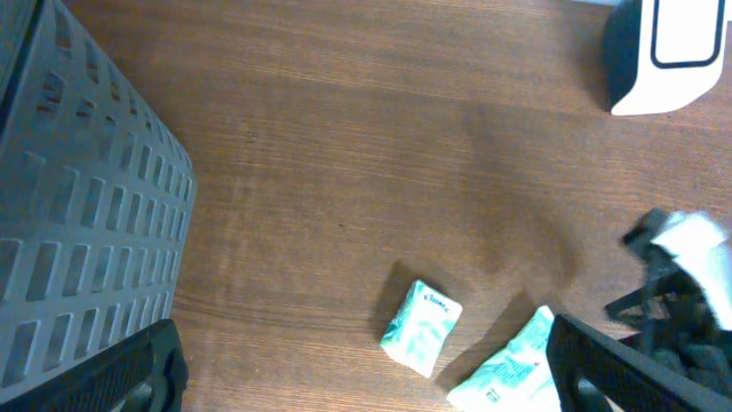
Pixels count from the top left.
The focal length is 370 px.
### Moving the soft teal-and-white tissue pack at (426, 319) toward the grey perforated plastic bin at (97, 181): up or down, as seen in the picture?
up

### Does moving the grey perforated plastic bin at (97, 181) to where the soft teal-and-white tissue pack is mean moving it farther from the camera or closer to the camera?
farther

### To put the grey perforated plastic bin at (97, 181) where the soft teal-and-white tissue pack is, should it go right or left in the photo?
right

### Would a finger opening of 5 inches be wide enough for the soft teal-and-white tissue pack? Reply YES or NO.
YES.

